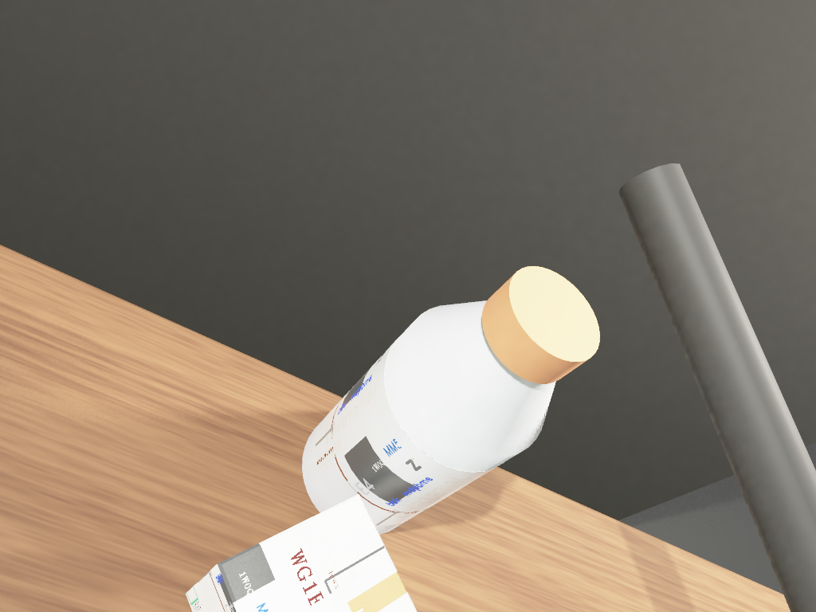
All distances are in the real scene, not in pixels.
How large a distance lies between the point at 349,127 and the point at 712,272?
15.61 inches

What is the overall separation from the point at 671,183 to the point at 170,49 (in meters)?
0.45

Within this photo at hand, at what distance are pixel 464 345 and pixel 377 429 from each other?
44 mm

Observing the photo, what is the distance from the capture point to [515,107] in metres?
0.49

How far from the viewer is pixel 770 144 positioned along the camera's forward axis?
0.48m

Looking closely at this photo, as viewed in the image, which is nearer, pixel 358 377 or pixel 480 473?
pixel 480 473

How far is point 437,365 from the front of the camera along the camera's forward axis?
17.5 cm

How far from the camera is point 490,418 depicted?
0.17 m

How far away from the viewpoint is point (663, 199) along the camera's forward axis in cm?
20.3

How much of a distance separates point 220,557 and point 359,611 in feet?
0.20

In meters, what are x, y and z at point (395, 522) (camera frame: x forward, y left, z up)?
(0.229, 0.005, -0.080)

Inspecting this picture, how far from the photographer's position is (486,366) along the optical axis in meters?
0.17

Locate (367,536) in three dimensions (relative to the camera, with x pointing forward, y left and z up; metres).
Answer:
(0.195, 0.013, -0.073)

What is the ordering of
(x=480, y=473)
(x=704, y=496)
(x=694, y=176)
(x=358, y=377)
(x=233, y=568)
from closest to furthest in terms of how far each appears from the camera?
1. (x=233, y=568)
2. (x=480, y=473)
3. (x=694, y=176)
4. (x=358, y=377)
5. (x=704, y=496)

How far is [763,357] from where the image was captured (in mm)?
192

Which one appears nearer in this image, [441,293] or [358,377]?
[441,293]

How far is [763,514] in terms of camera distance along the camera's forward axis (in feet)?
0.61
